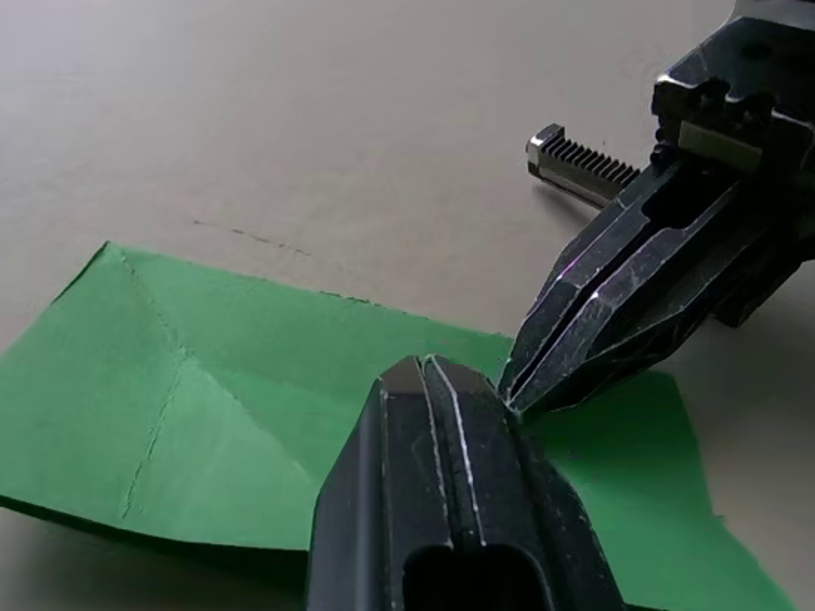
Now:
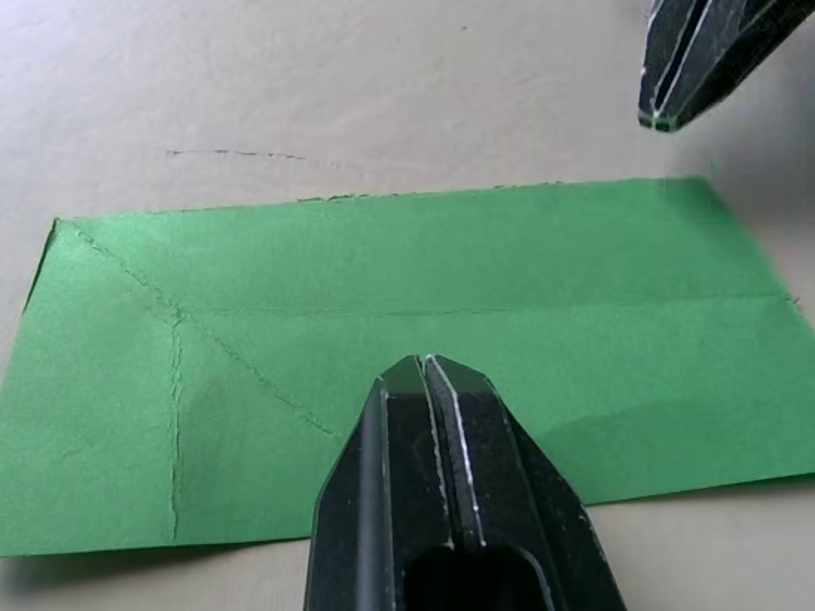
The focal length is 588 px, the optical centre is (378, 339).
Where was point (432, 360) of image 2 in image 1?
on the gripper
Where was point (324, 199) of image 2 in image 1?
[339, 300]
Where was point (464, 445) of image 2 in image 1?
on the gripper
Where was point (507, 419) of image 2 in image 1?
on the gripper
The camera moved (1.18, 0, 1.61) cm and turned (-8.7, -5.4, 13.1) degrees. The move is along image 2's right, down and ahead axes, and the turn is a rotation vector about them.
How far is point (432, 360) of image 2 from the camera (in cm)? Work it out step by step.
Same point in image 1: it moves with the camera, so can't triangulate
Estimated depth ≈ 8.6 cm
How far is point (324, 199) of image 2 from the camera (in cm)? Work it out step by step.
Same point in image 1: (339, 300)
Lens distortion: small
Without the rotation = (339, 300) rotated by (8.7, 5.4, -13.1) degrees = (376, 213)
Shift in x = 376 - 324 = 52 px
Pixels from centre = 376 - 378 = -2 px
Depth = (focal length × move right - pixels from centre × move ahead) / shift = (588 × 1.18 - (-2) × 1.61) / 52 = (693.84 - (-3.22)) / 52 = 697.06 / 52 = 13.4 cm
